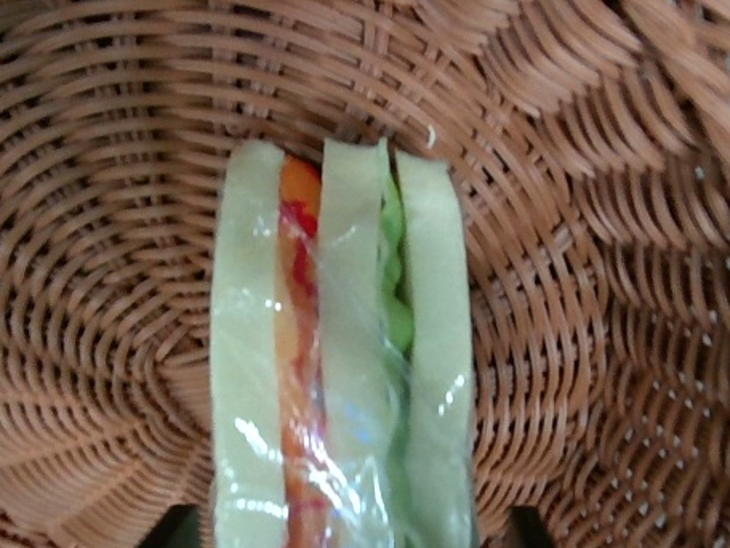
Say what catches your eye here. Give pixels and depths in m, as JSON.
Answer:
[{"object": "sandwich", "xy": [344, 444], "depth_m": 0.111}]

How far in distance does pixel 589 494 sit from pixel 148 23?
17.3 centimetres

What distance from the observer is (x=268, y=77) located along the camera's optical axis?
0.142 m

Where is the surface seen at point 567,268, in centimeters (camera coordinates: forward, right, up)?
(16.0, 5.3, 0.1)

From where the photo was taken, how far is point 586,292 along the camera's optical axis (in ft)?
0.528

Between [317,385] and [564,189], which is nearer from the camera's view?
[317,385]

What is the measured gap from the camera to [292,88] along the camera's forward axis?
14.3cm

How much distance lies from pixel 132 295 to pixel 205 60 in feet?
0.214

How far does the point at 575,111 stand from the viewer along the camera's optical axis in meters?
0.128

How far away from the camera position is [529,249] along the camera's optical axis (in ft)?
0.514

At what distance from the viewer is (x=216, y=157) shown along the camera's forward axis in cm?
15.1

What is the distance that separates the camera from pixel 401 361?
0.118 metres

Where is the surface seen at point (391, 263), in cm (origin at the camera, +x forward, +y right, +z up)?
(12.4, 0.5, 0.2)

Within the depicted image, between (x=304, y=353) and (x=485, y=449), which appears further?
(x=485, y=449)

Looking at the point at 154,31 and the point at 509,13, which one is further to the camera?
the point at 154,31

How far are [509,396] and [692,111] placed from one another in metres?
0.099

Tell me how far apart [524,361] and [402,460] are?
73 mm

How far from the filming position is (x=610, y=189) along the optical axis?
138 mm
